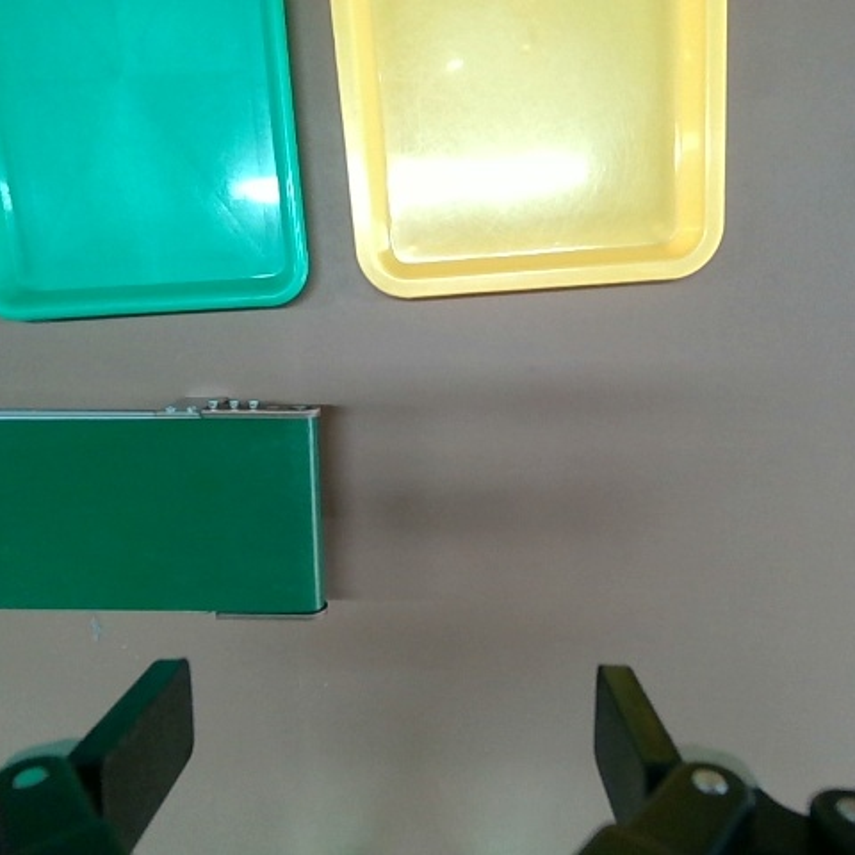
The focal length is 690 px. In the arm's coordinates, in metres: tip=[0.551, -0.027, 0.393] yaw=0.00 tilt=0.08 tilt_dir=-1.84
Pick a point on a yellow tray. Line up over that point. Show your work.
Yellow tray: at (535, 141)
Spot straight below the gripper: (438, 410)
Gap right in the picture ≈ 0.074 m
Gap up in the picture ≈ 0.200 m
Picture right, in the arm's axes = (cos(yaw), sin(yaw)) = (cos(0.00), sin(0.00)) = (1.000, 0.000)
Picture up, in the arm's axes = (-sin(yaw), cos(yaw)) = (0.000, 1.000)
Move = gap right * picture right + gap up * picture up = 0.074 * (1.000, 0.000) + 0.200 * (0.000, 1.000) = (0.074, 0.200) m
New position = tip + move = (0.551, -0.027) + (0.074, 0.200) = (0.625, 0.173) m
Distance to move = sqrt(0.074^2 + 0.200^2) = 0.213 m
Lined up already (within 0.02 m)? 0.213 >= 0.02, so no
